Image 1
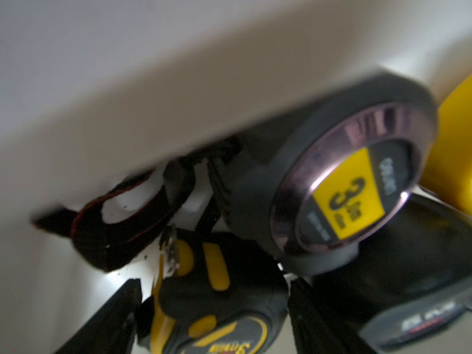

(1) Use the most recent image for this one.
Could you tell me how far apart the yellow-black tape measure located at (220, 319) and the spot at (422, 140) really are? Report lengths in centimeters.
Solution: 7.9 cm
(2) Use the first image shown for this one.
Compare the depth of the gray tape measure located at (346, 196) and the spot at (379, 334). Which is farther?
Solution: The spot at (379, 334)
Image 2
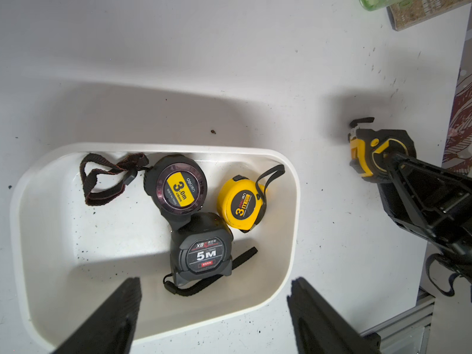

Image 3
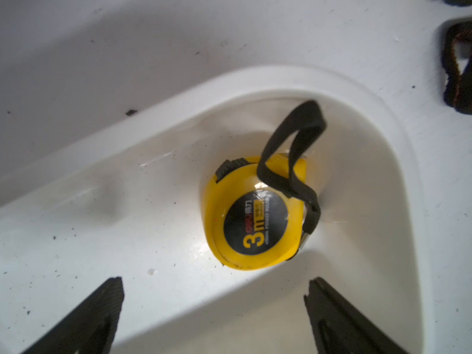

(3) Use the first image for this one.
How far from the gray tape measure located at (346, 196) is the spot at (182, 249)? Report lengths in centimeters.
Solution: 6.1 cm
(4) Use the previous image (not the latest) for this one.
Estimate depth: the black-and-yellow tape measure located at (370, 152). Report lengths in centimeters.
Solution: 26.7 cm
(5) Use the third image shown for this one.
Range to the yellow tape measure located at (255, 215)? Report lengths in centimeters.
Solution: 10.2 cm
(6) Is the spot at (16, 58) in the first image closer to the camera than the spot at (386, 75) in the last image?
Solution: Yep
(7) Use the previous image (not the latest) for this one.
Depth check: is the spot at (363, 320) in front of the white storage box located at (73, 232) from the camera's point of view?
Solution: Nope
